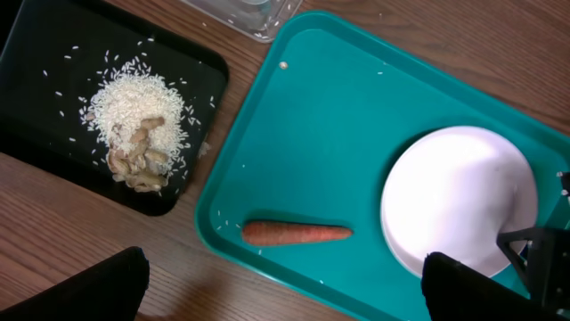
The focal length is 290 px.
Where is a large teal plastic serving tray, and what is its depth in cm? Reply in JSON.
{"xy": [337, 110], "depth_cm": 34.1}
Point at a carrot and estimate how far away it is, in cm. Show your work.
Location: (264, 233)
Edges: (241, 233), (352, 233)
Size in pixels = 352 - 241 = 111 px
Actual size: about 12.9 cm
Depth = focal length * actual size / size in pixels = 290 * 12.9 / 111 = 33.7 cm
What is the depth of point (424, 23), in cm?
33.9
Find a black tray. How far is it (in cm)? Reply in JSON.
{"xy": [58, 25], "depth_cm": 32.5}
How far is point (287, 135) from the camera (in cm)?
34.1
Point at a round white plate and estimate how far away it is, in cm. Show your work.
Location: (460, 197)
Edges: (381, 200), (537, 202)
Size in pixels = sqrt((537 - 381)^2 + (202 - 200)^2) = 156 px
Actual size: about 18.9 cm
Depth = focal length * actual size / size in pixels = 290 * 18.9 / 156 = 35.1 cm
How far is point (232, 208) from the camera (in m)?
0.345
